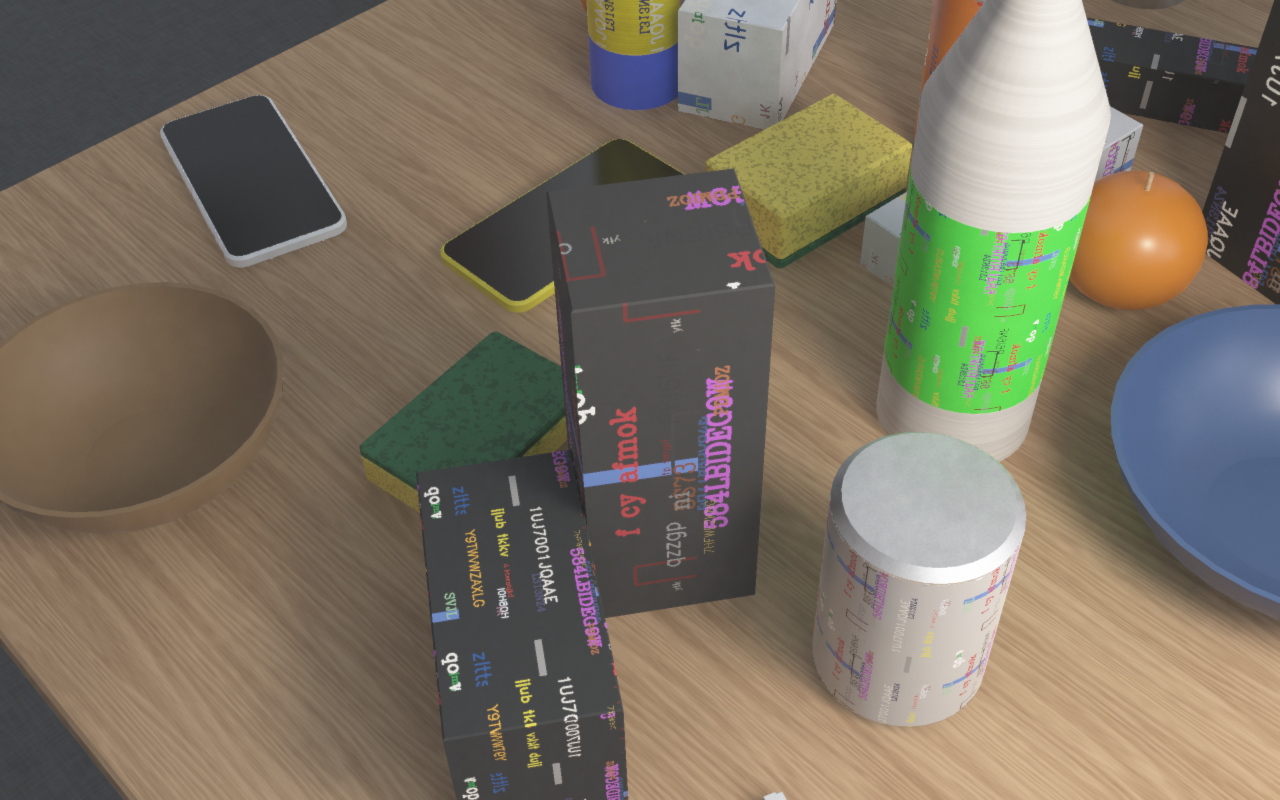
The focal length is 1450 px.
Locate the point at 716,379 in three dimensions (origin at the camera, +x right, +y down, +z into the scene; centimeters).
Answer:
(2.9, -0.8, 54.6)

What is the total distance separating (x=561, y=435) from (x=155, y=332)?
217mm

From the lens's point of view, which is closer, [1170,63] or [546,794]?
[546,794]

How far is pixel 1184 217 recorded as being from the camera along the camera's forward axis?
73.1 cm

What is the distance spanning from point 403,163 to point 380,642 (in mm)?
342

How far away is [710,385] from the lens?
21.58 inches

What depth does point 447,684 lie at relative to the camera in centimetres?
54.0

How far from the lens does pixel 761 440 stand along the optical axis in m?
0.577

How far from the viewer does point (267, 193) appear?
84.5cm

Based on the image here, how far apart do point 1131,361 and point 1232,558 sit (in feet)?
0.328

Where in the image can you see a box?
(665, 382)

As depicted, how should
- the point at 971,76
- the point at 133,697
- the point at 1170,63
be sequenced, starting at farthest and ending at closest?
1. the point at 1170,63
2. the point at 133,697
3. the point at 971,76

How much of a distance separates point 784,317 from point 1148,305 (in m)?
0.188

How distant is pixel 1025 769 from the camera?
0.594 meters

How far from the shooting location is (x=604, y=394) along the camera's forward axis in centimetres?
54.2

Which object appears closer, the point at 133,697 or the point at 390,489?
the point at 133,697

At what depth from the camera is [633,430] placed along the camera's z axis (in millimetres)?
559

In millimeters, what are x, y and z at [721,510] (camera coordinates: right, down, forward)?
(34, 46, 605)
